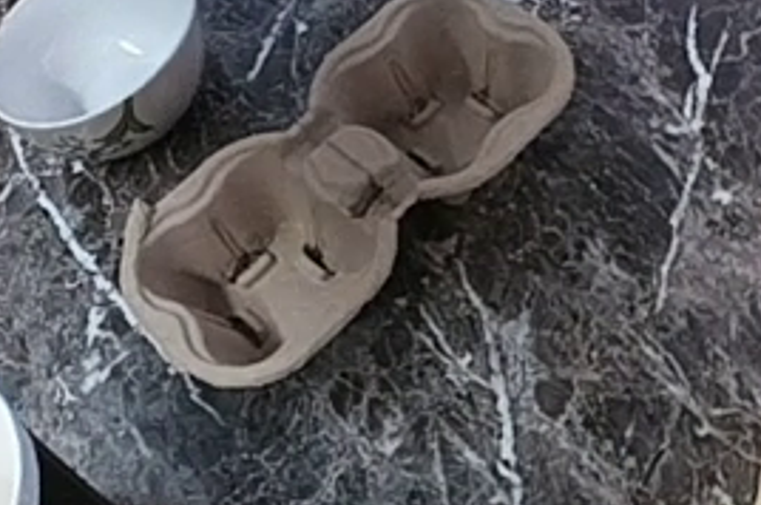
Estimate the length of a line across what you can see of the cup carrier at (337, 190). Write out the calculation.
Physical size ≈ 21.6 cm
Opposite edges: (150, 341), (547, 23)
Apparent size = √((547 − 150)² + (341 − 23)²) = 509 px
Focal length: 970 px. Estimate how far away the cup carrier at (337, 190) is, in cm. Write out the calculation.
Depth = focal length × physical size / apparent size = 970 × 21.6 / 509 = 41.2 cm
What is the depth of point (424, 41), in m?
0.451
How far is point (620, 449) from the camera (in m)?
0.364
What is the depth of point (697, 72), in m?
0.451
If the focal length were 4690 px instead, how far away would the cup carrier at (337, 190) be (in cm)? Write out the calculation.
Depth = focal length × physical size / apparent size = 4690 × 21.6 / 509 = 199.0 cm
